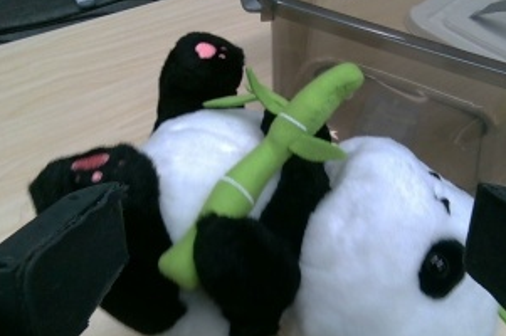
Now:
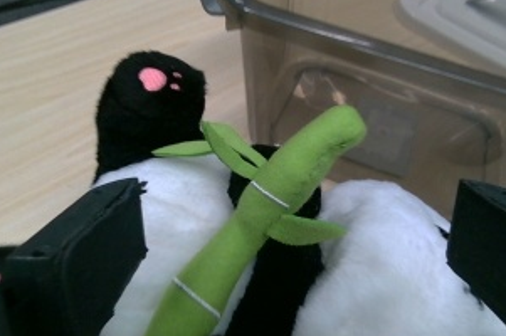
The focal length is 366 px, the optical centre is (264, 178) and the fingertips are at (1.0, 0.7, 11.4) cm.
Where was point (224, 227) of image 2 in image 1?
[258, 147]
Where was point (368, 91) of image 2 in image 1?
[378, 87]
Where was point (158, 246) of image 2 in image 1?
[207, 160]
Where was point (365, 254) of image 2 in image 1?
[361, 171]
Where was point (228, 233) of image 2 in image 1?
[261, 148]
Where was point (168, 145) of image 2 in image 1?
[216, 98]
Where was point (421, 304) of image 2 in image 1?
[400, 200]
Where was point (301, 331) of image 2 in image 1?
[311, 227]
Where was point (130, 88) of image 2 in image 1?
[188, 56]
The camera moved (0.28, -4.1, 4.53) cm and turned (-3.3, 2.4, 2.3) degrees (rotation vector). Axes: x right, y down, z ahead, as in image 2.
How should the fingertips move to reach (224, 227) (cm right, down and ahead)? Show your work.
Match in image 1: (258, 147)
Lens distortion: small
Corrected for the turn = (258, 147) rotated by (3.3, -2.4, -2.3) degrees = (241, 126)
Shift in y = 126 − 227 = -101 px
Pixels from centre = 126 − 178 = -52 px
Depth = (focal length × move down − pixels from centre × move ahead) / shift = (366 × (-4.1) − (-52) × 4.53) / (-101) = (-1500.6 − (-235.56)) / (-101) = -1265.04 / (-101) = 12.5 cm
Right of the camera = (x − centre x) × depth / focal length = (224 − 264) × 12.5 / 366 = -1.4 cm
Down from the camera = (y − centre y) × depth / focal length = (227 − 178) × 12.5 / 366 = 1.7 cm
From the fingertips = (right, down, depth) − fingertips = (-1.4, 1.7, 12.5) − (1.0, 0.7, 11.4) = (-2.4, 1.0, 1.1) cm
Between the fingers? maybe
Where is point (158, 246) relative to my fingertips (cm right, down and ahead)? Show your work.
Match in image 1: (207, 160)
Lens distortion: small
Corrected for the turn = (207, 160) rotated by (3.3, -2.4, -2.3) degrees = (190, 141)
Shift in y = 141 − 246 = -105 px
Pixels from centre = 141 − 178 = -37 px
Depth = (focal length × move down − pixels from centre × move ahead) / shift = (366 × (-4.1) − (-37) × 4.53) / (-105) = (-1500.6 − (-167.61)) / (-105) = -1332.99 / (-105) = 12.7 cm
Right of the camera = (x − centre x) × depth / focal length = (158 − 264) × 12.7 / 366 = -3.7 cm
Down from the camera = (y − centre y) × depth / focal length = (246 − 178) × 12.7 / 366 = 2.4 cm
From the fingertips = (right, down, depth) − fingertips = (-3.7, 2.4, 12.7) − (1.0, 0.7, 11.4) = (-4.7, 1.7, 1.3) cm
Between the fingers? no
